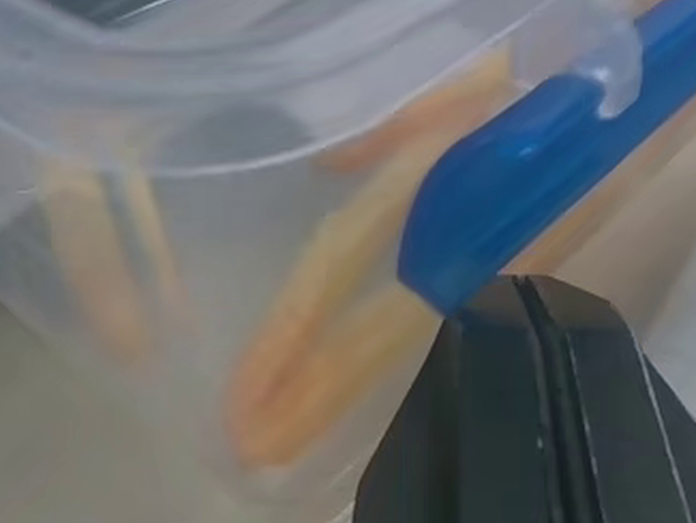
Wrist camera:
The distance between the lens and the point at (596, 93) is 3.5 in.
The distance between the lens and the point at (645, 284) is 6.9 in.
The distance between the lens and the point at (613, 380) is 2.7 in.
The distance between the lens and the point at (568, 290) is 3.2 in.
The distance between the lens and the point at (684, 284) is 6.9 in.
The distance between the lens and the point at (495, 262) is 3.5 in.
